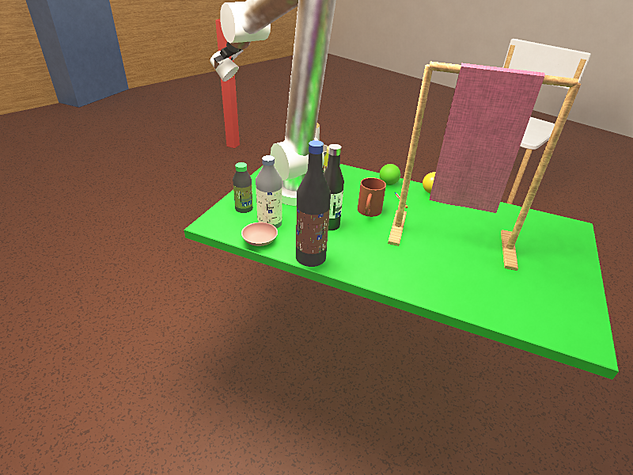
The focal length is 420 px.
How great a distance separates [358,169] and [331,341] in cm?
68.9

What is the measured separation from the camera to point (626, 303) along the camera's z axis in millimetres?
1913

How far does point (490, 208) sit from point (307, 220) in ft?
1.49

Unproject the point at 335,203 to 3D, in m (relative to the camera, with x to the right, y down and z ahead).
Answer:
(0.050, -0.087, 1.085)

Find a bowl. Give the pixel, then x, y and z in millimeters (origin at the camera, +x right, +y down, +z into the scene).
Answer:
(259,233), at (-149, -9, 1102)

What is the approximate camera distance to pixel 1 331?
163.0 centimetres

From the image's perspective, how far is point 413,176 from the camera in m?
2.81

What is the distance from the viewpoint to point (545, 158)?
93.2cm

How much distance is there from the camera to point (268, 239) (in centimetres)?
108.4

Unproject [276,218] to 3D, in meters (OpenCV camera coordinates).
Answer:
(-0.106, -0.051, 1.111)

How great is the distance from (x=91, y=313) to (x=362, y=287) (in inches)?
50.97

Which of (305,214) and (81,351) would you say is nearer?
(305,214)

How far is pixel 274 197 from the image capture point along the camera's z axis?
1.07 meters

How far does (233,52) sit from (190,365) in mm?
1106

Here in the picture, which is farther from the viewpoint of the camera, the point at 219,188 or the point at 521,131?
the point at 219,188

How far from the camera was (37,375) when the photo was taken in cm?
148.3

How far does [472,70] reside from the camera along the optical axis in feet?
2.86

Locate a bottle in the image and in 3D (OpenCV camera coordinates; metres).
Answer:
[335, 185], at (0.047, -0.130, 1.052)
